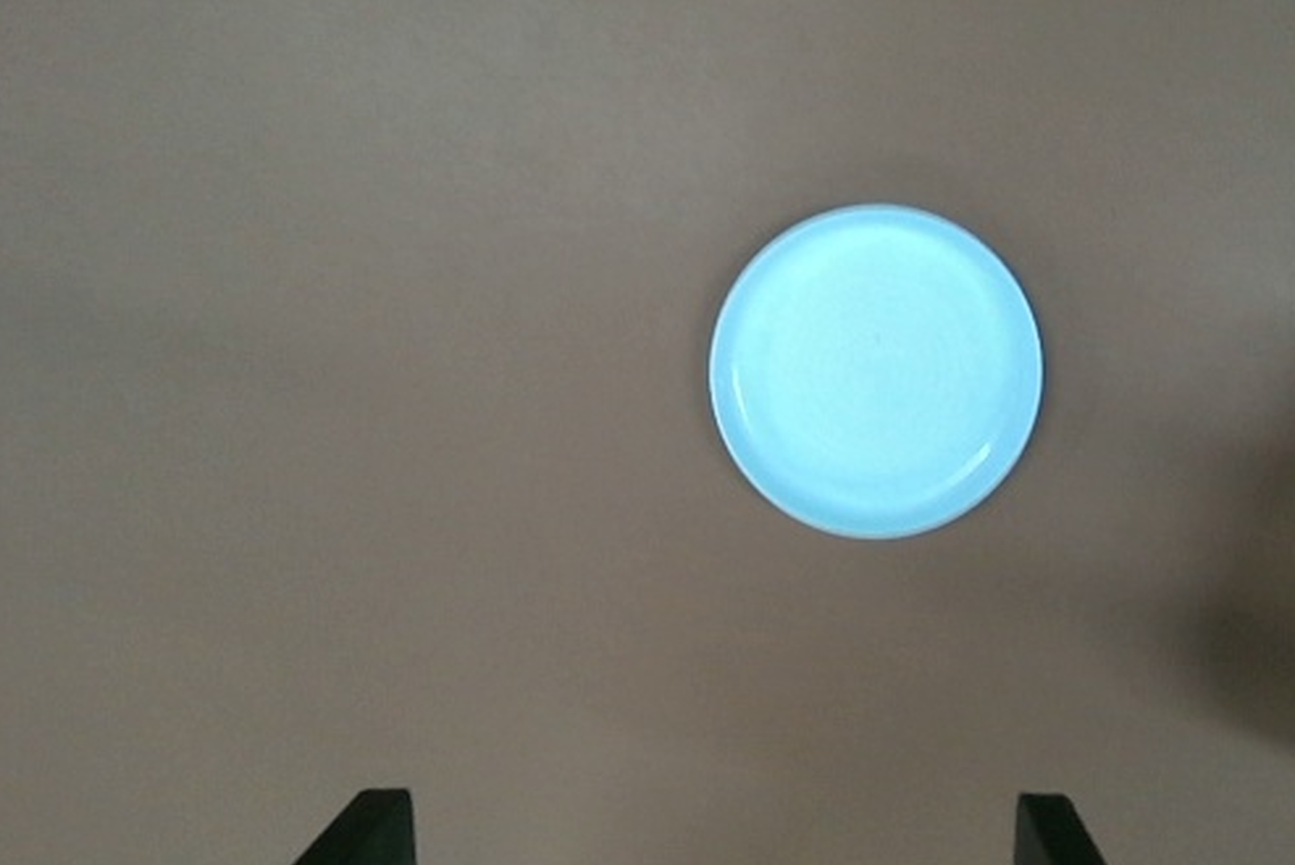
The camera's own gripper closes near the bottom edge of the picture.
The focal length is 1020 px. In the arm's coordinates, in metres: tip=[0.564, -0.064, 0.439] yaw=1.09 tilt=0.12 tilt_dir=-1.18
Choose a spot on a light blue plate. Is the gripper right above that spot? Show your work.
Light blue plate: at (878, 356)
Going straight down, the gripper lands at: (817, 438)
Gap right in the picture: about 0.036 m
Gap up in the picture: about 0.048 m
Picture right, in the arm's axes = (cos(yaw), sin(yaw)) = (cos(1.09), sin(1.09)) = (0.462, 0.887)
Picture up, in the arm's axes = (-sin(yaw), cos(yaw)) = (-0.887, 0.462)
Move = gap right * picture right + gap up * picture up = 0.036 * (0.462, 0.887) + 0.048 * (-0.887, 0.462) = (-0.026, 0.054) m
Goal = tip + move = (0.564, -0.064) + (-0.026, 0.054) = (0.538, -0.010) m
Length of the move = sqrt((-0.026)^2 + 0.054^2) = 0.060 m
Lined up (within 0.02 m)? 0.060 >= 0.02, so no
